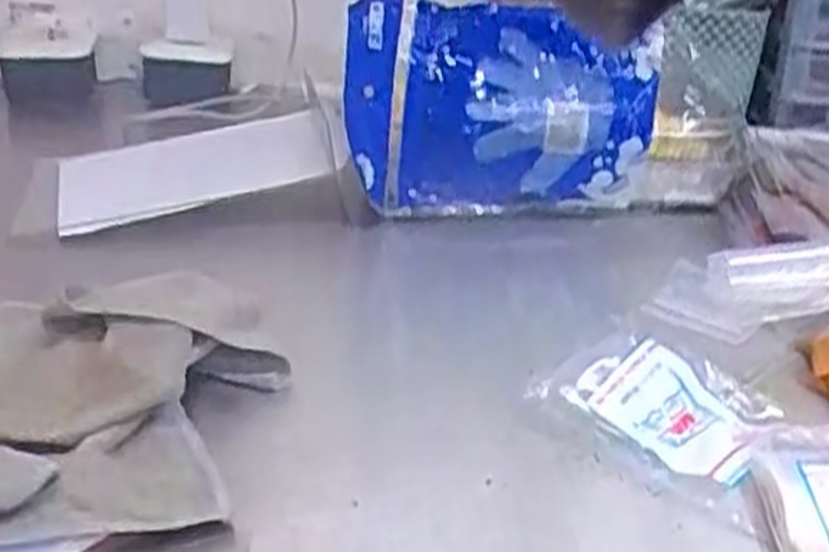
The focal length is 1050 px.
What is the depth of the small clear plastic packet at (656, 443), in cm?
50.0
